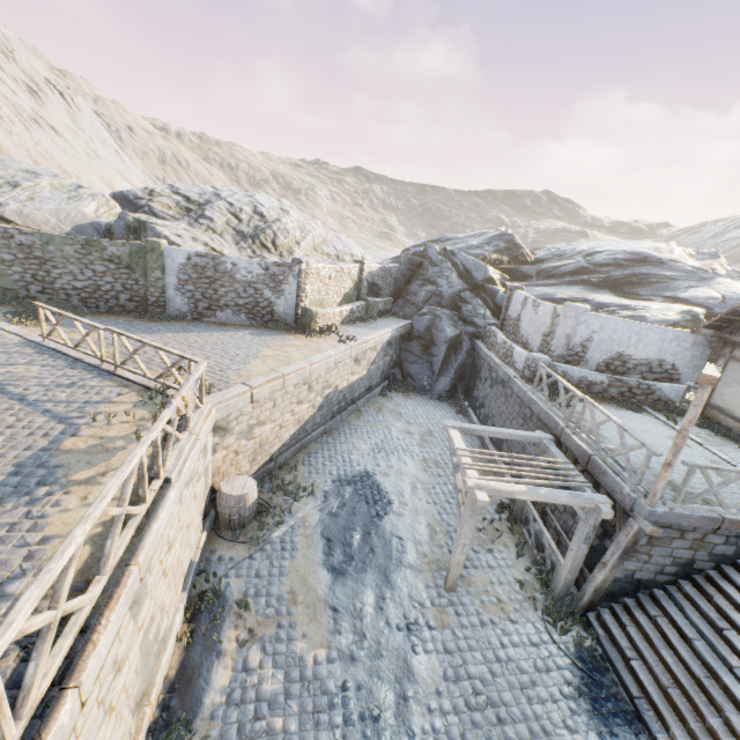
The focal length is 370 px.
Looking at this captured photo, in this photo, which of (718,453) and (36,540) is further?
(718,453)

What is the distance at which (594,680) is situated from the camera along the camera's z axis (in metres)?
7.50

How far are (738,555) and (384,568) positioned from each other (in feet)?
26.1

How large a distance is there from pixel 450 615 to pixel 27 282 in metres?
19.4

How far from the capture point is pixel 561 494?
8.15 m

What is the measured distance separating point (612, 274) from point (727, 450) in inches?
689

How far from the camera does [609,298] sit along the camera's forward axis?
22141mm

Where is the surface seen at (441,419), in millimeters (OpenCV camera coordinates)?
(3486, 2409, 18141)

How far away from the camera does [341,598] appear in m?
8.46

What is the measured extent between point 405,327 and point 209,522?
1484cm

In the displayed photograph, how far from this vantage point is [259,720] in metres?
6.18

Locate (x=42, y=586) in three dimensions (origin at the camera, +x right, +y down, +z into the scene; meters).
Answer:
(-2.93, 1.94, 3.30)

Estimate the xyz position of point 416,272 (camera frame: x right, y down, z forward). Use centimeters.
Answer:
(311, -649, 2456)

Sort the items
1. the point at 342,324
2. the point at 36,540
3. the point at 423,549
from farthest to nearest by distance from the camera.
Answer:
the point at 342,324 → the point at 423,549 → the point at 36,540

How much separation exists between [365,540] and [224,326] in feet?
35.9

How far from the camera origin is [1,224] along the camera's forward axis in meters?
14.3

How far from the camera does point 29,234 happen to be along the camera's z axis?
14.5m

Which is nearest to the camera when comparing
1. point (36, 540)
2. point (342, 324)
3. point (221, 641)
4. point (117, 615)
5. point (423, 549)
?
point (117, 615)

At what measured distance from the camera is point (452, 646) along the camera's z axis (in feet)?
25.5

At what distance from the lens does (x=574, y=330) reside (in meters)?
14.0

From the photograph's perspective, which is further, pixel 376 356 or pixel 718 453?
pixel 376 356

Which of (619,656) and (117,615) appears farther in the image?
(619,656)

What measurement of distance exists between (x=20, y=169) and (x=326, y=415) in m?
21.0
